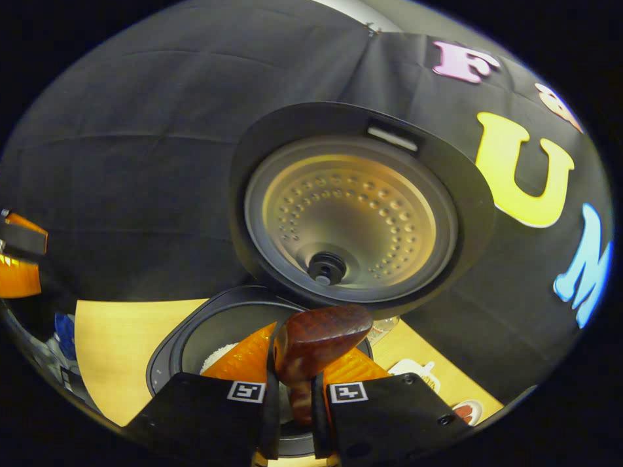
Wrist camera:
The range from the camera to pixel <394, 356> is 37.8 cm.
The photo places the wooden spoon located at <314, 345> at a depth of 7.3 cm.
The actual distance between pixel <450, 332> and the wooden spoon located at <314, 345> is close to 67.5 cm.
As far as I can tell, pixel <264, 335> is 11.8 cm from the camera.
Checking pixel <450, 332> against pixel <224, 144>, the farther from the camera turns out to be pixel <224, 144>.
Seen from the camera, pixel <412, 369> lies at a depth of 33.0 cm.
